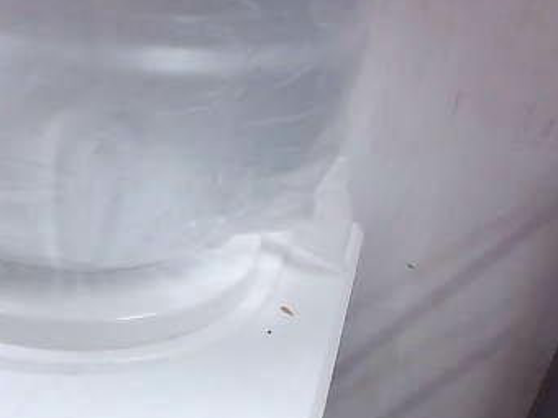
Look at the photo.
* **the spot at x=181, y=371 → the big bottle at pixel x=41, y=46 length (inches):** 5.9
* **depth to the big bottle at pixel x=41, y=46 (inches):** 8.9
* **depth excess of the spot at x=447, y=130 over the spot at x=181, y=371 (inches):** 6.0
